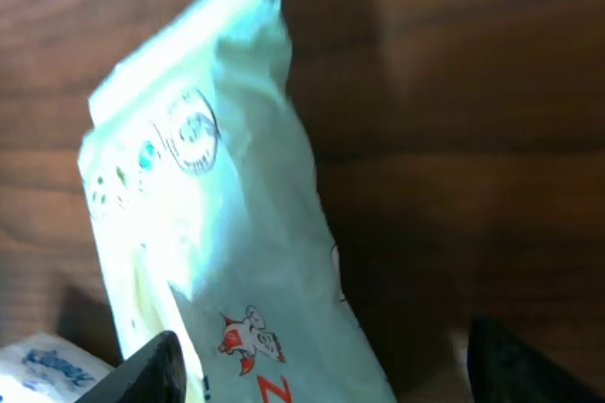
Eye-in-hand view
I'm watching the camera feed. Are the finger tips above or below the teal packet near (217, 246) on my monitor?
Below

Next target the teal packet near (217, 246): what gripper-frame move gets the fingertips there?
Left 0.017 m; up 0.027 m; forward 0.002 m

